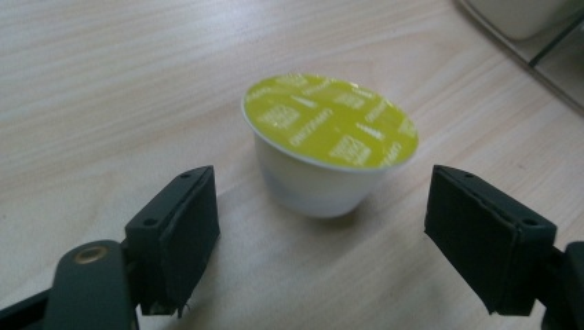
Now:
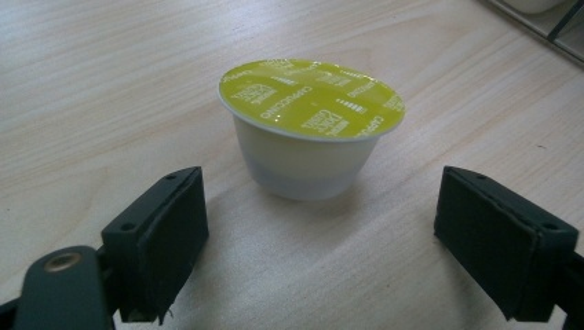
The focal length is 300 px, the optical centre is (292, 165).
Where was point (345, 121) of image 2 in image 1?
[367, 149]
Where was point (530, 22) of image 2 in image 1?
[515, 47]
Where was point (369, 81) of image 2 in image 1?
[381, 102]
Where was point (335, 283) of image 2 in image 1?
[344, 293]
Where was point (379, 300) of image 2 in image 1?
[383, 307]
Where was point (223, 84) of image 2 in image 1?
[247, 104]
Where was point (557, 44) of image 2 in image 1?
[536, 70]
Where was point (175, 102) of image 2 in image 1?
[181, 106]
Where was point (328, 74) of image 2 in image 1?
[343, 94]
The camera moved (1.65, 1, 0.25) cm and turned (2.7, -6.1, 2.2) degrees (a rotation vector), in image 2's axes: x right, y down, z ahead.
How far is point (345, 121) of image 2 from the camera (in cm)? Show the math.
Same point in image 1: (367, 149)
Lens distortion: small
Corrected for the turn = (367, 149) rotated by (-2.7, 6.1, -2.2) degrees = (401, 159)
Shift in x = 401 − 345 = 56 px
Pixels from centre = 401 − 292 = 109 px
Depth = (focal length × move right − pixels from centre × move ahead) ÷ shift = (300 × 1.65 − 109 × 0.25) ÷ 56 = (495 − 27.25) ÷ 56 = 467.75 ÷ 56 = 8.4 cm
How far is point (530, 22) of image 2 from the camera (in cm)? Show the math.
Same point in image 1: (515, 47)
Lens distortion: small
Corrected for the turn = (515, 47) rotated by (-2.7, 6.1, -2.2) degrees = (559, 44)
Shift in x = 559 − 530 = 29 px
Pixels from centre = 559 − 292 = 267 px
Depth = (focal length × move right − pixels from centre × move ahead) ÷ shift = (300 × 1.65 − 267 × 0.25) ÷ 29 = (495 − 66.75) ÷ 29 = 428.25 ÷ 29 = 14.8 cm
